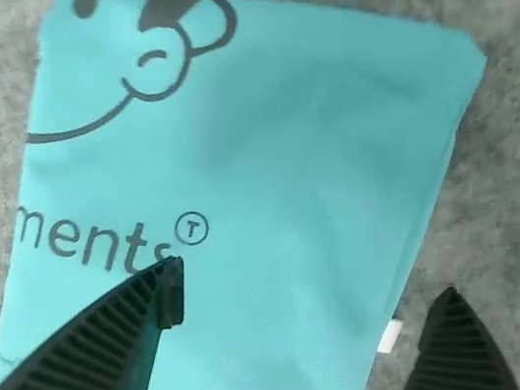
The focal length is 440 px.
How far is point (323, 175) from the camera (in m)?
0.16
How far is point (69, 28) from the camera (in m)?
0.17
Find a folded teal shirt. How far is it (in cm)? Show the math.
Location: (283, 150)
Opposite edges: (19, 188), (418, 248)
Span in pixels = sqrt((418 - 19)**2 + (248 - 188)**2) = 403 px
Actual span ~ 15.8 cm
Depth = focal length * actual span / span in pixels = 440 * 15.8 / 403 = 17.3 cm
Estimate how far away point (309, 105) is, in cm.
16.0
